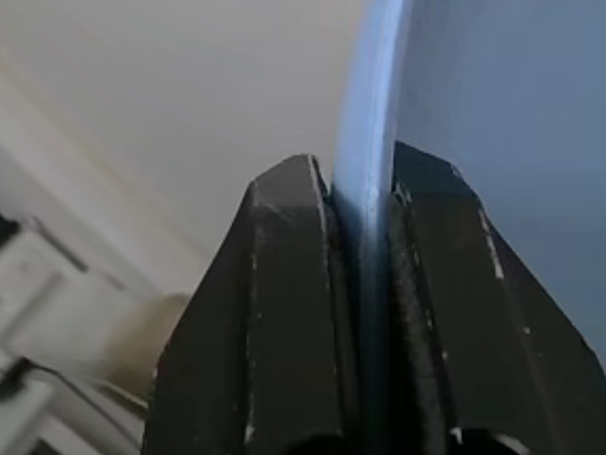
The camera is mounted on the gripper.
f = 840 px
From the lens, point (379, 426) is about 7.5 centimetres away.
The camera sees point (383, 347) at a depth of 7.6 centimetres.
In the real scene, point (579, 147) and point (379, 426) are separated by 8.1 centimetres, point to point.
The estimated depth of point (579, 147) from the camera is 14.0 centimetres.
